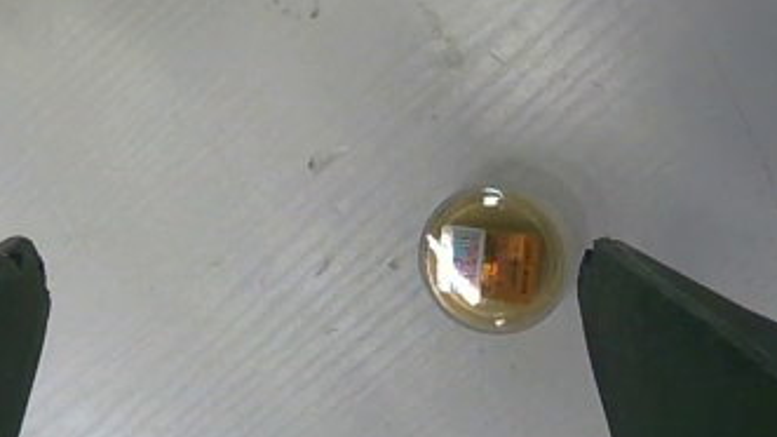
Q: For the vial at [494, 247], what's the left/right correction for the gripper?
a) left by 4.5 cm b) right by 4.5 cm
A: b) right by 4.5 cm
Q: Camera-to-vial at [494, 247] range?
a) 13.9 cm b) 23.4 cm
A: b) 23.4 cm
